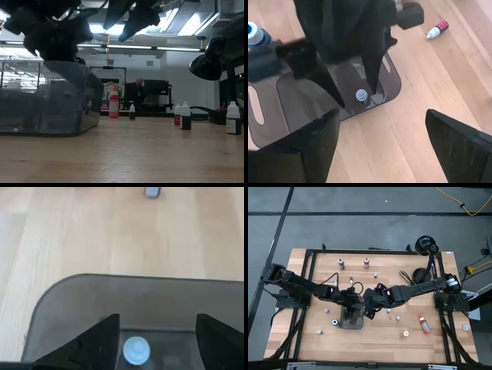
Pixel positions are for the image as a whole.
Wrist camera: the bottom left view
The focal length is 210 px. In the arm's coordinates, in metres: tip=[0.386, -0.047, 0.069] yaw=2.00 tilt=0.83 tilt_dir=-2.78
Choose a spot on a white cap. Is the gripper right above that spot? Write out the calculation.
White cap: pixel (136, 351)
Going straight down, the gripper lands at: (148, 338)
Gap right in the image ~ -0.007 m
Gap up in the image ~ -0.009 m
Image right, in the arm's axes = (cos(yaw), sin(yaw)) = (cos(2.00), sin(2.00)) = (-0.416, 0.909)
Image up, in the arm's axes = (-sin(yaw), cos(yaw)) = (-0.909, -0.416)
Move = gap right * image right + gap up * image up = -0.007 * (-0.416, 0.909) + (-0.009) * (-0.909, -0.416) = (0.011, -0.003) m
Target = tip + move = (0.386, -0.047) + (0.011, -0.003) = (0.397, -0.050) m
Length of the move = sqrt(0.011**2 + (-0.003)**2) = 0.011 m
Lined up (within 0.02 m)? 0.011 < 0.02, so yes
